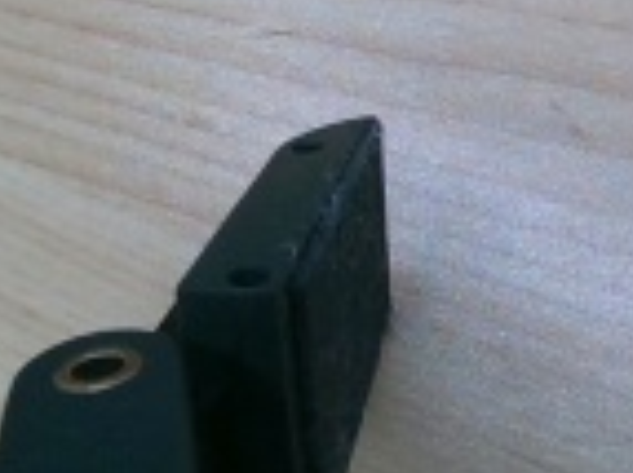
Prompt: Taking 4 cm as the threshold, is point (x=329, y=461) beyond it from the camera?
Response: Yep

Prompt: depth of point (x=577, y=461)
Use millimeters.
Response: The camera is 107 mm from point (x=577, y=461).

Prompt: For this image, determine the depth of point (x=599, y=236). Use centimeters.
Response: I'd estimate 11.7 cm.

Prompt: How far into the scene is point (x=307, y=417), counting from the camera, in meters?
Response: Approximately 0.074 m.

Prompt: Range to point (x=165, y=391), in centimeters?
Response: 6.7 cm or so.

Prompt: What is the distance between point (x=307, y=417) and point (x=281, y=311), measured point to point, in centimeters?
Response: About 0.9 cm, straight-line.

